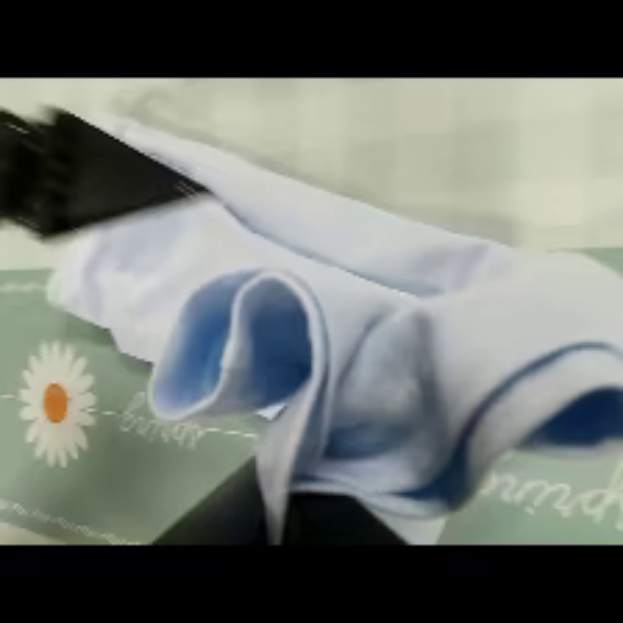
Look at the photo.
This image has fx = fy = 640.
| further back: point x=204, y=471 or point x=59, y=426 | point x=59, y=426 |
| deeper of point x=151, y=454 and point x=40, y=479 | point x=40, y=479 |
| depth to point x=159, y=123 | 55 cm |
